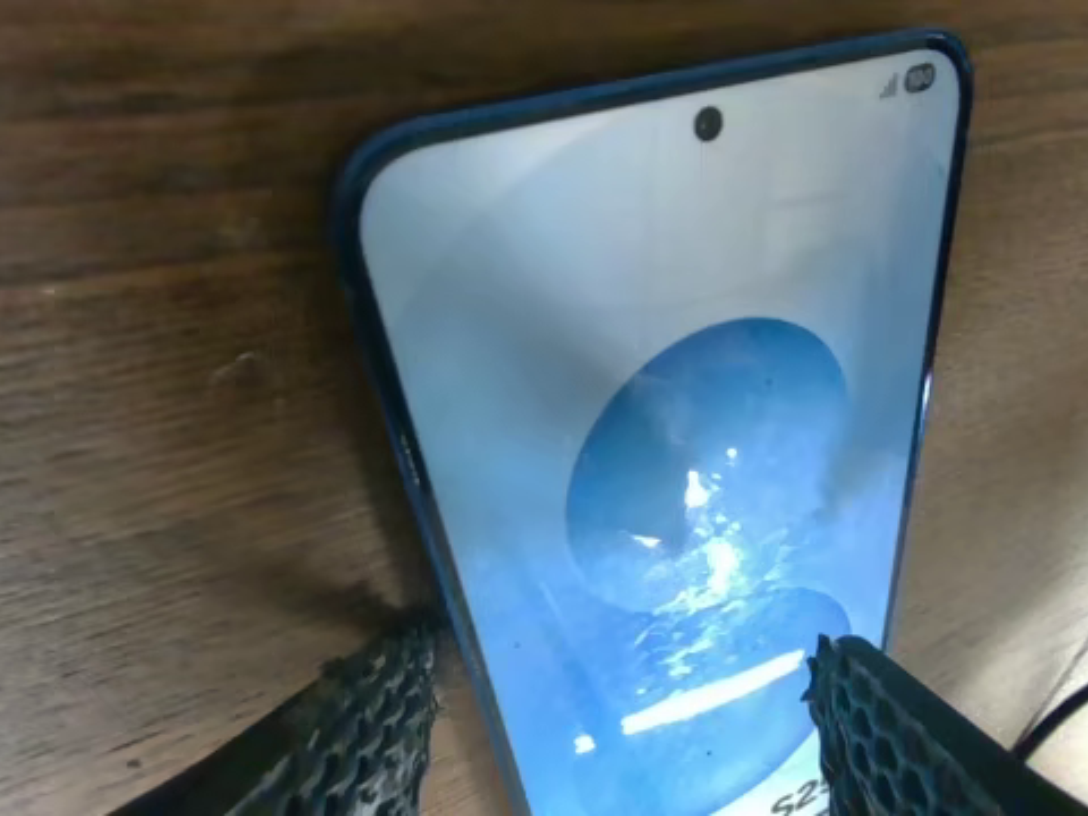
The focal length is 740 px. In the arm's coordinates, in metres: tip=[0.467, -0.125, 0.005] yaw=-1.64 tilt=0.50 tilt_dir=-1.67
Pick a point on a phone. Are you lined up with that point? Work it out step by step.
Phone: at (642, 250)
Spot straight below the gripper: (605, 636)
Offset right in the picture ≈ 0.003 m
Offset up in the picture ≈ 0.053 m
Picture right, in the arm's axes = (cos(yaw), sin(yaw)) = (cos(-1.64), sin(-1.64)) = (-0.069, -0.998)
Picture up, in the arm's axes = (-sin(yaw), cos(yaw)) = (0.998, -0.069)
Move = offset right × picture right + offset up × picture up = 0.003 × (-0.069, -0.998) + 0.053 × (0.998, -0.069) = (0.053, -0.007) m
New position = tip + move = (0.467, -0.125) + (0.053, -0.007) = (0.520, -0.132) m
Length of the move = √(0.053² + (-0.007)²) = 0.053 m
Lined up (within 0.02 m)? 0.053 ≥ 0.02, so no
